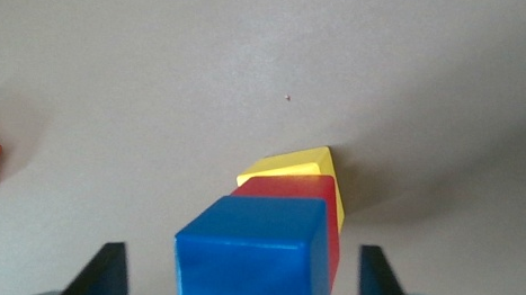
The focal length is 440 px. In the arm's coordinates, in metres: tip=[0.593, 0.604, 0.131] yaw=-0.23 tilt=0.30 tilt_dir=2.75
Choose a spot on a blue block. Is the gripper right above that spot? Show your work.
Blue block: pixel (252, 257)
Going straight down, the gripper lands at: (247, 260)
Error right in the picture ≈ 0.006 m
Error up in the picture ≈ 0.008 m
Picture right, in the arm's axes = (cos(yaw), sin(yaw)) = (cos(-0.23), sin(-0.23)) = (0.974, -0.228)
Picture up, in the arm's axes = (-sin(yaw), cos(yaw)) = (0.228, 0.974)
Move = error right × picture right + error up × picture up = 0.006 × (0.974, -0.228) + 0.008 × (0.228, 0.974) = (0.008, 0.006) m
Goal = tip + move = (0.593, 0.604) + (0.008, 0.006) = (0.601, 0.610) m
Length of the move = √(0.008² + 0.006²) = 0.010 m
Lined up (within 0.02 m)? 0.010 < 0.02, so yes
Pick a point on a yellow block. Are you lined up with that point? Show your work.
Yellow block: pixel (312, 161)
Going straight down, the gripper lands at: (247, 260)
Error right in the picture ≈ 0.006 m
Error up in the picture ≈ 0.019 m
Picture right, in the arm's axes = (cos(yaw), sin(yaw)) = (cos(-0.23), sin(-0.23)) = (0.974, -0.228)
Picture up, in the arm's axes = (-sin(yaw), cos(yaw)) = (0.228, 0.974)
Move = error right × picture right + error up × picture up = 0.006 × (0.974, -0.228) + 0.019 × (0.228, 0.974) = (0.010, 0.017) m
Goal = tip + move = (0.593, 0.604) + (0.010, 0.017) = (0.603, 0.621) m
Length of the move = √(0.010² + 0.017²) = 0.01972 m
Lined up (within 0.02 m)? 0.01972 < 0.02, so yes
